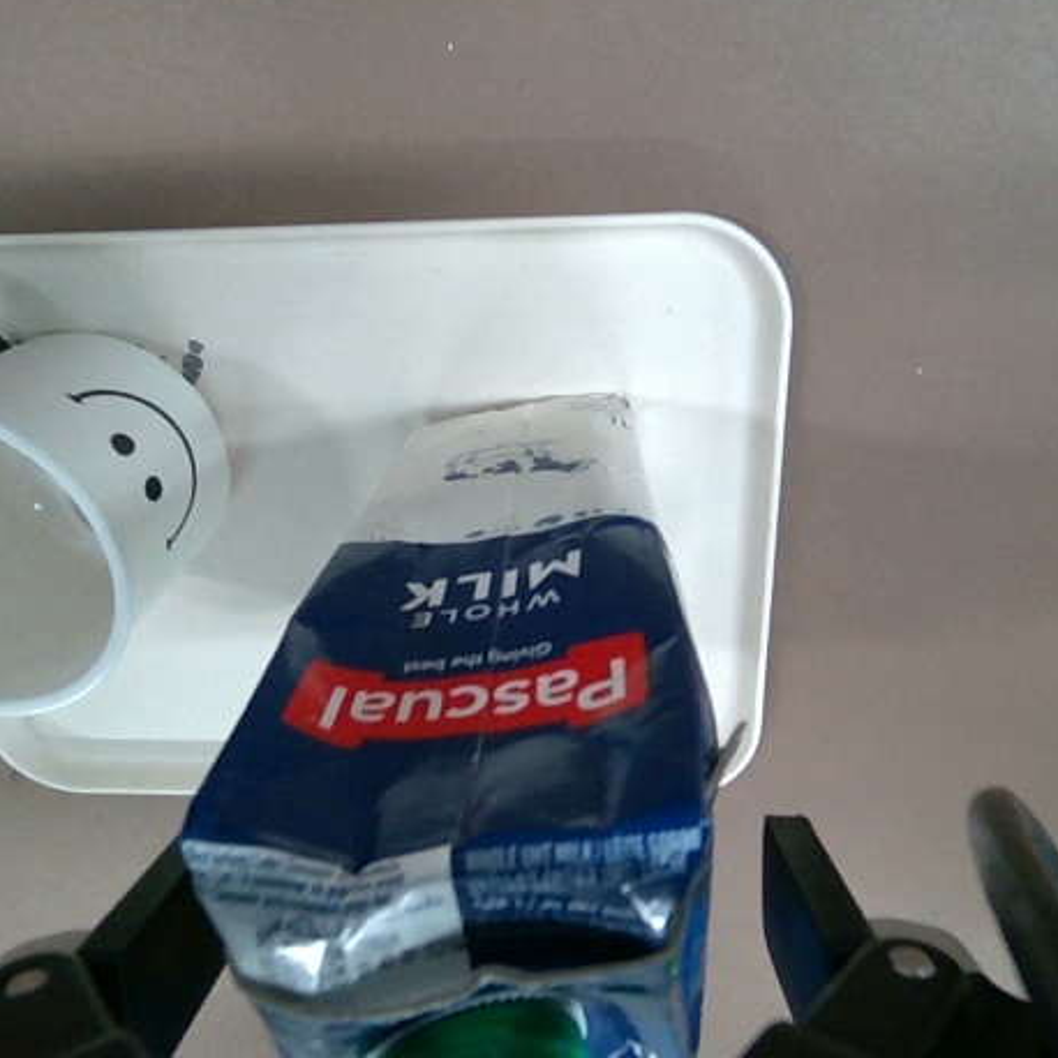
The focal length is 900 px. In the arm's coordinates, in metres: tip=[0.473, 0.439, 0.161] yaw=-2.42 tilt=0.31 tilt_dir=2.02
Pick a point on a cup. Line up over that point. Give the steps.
Cup: at (8, 527)
Going straight down, the gripper lands at: (560, 492)
Offset right in the picture ≈ -0.177 m
Offset up in the picture ≈ -0.001 m
Picture right, in the arm's axes = (cos(yaw), sin(yaw)) = (cos(-2.42), sin(-2.42)) = (-0.751, -0.661)
Picture up, in the arm's axes = (-sin(yaw), cos(yaw)) = (0.661, -0.751)
Move = offset right × picture right + offset up × picture up = -0.177 × (-0.751, -0.661) + (-0.001) × (0.661, -0.751) = (0.132, 0.118) m
New position = tip + move = (0.473, 0.439) + (0.132, 0.118) = (0.605, 0.557) m
Distance to move = √(0.132² + 0.118²) = 0.177 m
Lined up to begin with (within 0.02 m)? 0.177 ≥ 0.02, so no
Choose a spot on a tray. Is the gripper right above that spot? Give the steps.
Tray: at (504, 319)
Going straight down, the gripper lands at: (560, 492)
Offset right in the picture ≈ -0.017 m
Offset up in the picture ≈ 0.060 m
Picture right, in the arm's axes = (cos(yaw), sin(yaw)) = (cos(-2.42), sin(-2.42)) = (-0.751, -0.661)
Picture up, in the arm's axes = (-sin(yaw), cos(yaw)) = (0.661, -0.751)
Move = offset right × picture right + offset up × picture up = -0.017 × (-0.751, -0.661) + 0.060 × (0.661, -0.751) = (0.052, -0.034) m
New position = tip + move = (0.473, 0.439) + (0.052, -0.034) = (0.525, 0.405) m
Distance to move = √(0.052² + (-0.034)²) = 0.062 m
Lined up (within 0.02 m)? 0.062 ≥ 0.02, so no
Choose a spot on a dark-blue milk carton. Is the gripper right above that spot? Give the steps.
Dark-blue milk carton: at (472, 687)
Going straight down, the gripper lands at: (560, 492)
Offset right in the picture ≈ -0.001 m
Offset up in the picture ≈ 0.040 m (measured parallel to the ground, though from here the point appears below the landing spot)
Picture right, in the arm's axes = (cos(yaw), sin(yaw)) = (cos(-2.42), sin(-2.42)) = (-0.751, -0.661)
Picture up, in the arm's axes = (-sin(yaw), cos(yaw)) = (0.661, -0.751)
Move = offset right × picture right + offset up × picture up = -0.001 × (-0.751, -0.661) + 0.040 × (0.661, -0.751) = (0.027, -0.029) m
New position = tip + move = (0.473, 0.439) + (0.027, -0.029) = (0.500, 0.410) m
Distance to move = √(0.027² + (-0.029)²) = 0.040 m
Lined up (within 0.02 m)? 0.040 ≥ 0.02, so no
